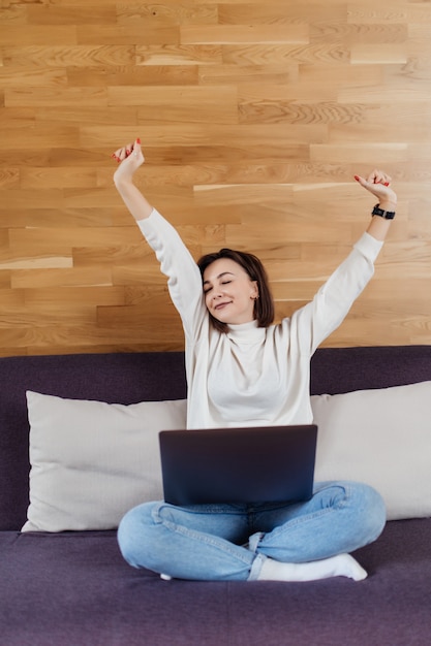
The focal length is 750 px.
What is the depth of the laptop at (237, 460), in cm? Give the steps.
Edges: (160, 468), (315, 462)
True size ≈ 36.7 cm
Size in pixels = √((315 − 160)² + (468 − 462)²) = 155 px
Depth = focal length × true size ÷ size in pixels = 750 × 36.7 ÷ 155 = 177.6 cm
